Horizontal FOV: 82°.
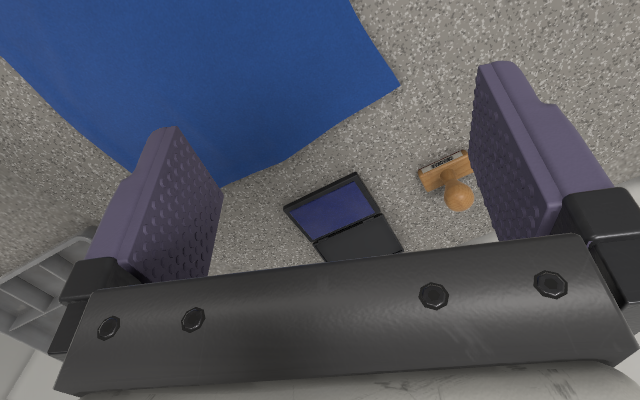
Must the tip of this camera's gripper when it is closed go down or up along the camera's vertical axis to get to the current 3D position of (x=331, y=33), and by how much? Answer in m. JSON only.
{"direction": "up", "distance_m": 0.139}

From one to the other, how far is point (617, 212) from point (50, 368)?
1.218m

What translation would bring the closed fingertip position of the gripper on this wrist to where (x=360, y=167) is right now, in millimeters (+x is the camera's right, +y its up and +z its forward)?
(47, 20, 329)

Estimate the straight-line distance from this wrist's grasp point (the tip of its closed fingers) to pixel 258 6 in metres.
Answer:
0.269

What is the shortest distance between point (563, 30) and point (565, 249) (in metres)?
0.401

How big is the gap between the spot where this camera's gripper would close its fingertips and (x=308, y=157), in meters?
0.321

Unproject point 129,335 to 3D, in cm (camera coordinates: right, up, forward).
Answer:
(-3.6, -2.5, 7.0)

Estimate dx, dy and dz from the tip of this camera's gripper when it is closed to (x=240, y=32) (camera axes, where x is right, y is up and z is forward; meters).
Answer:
(-0.079, 0.139, 0.224)

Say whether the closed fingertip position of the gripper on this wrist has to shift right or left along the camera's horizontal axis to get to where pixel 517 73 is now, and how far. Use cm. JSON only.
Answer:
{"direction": "right", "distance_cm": 5.0}

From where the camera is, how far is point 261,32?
1.163 ft

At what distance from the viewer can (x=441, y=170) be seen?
44.4cm

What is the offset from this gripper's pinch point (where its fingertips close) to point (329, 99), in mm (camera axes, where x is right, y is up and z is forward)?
(7, 87, 269)

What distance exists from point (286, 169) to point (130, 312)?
390mm

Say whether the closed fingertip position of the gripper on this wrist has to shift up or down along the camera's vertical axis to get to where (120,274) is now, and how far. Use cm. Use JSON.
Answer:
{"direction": "down", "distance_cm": 3.9}

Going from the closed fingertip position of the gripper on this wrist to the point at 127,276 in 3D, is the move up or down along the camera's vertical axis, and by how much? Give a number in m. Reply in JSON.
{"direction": "down", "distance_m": 0.040}

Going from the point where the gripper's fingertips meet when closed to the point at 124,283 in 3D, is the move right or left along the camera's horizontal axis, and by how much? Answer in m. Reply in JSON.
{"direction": "left", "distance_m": 0.052}

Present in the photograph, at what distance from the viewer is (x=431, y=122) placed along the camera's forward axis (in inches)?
16.64

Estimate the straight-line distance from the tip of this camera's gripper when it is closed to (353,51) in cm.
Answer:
27.1

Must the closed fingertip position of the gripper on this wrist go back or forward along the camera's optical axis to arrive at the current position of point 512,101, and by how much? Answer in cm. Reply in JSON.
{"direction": "back", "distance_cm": 3.6}

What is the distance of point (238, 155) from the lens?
17.32 inches
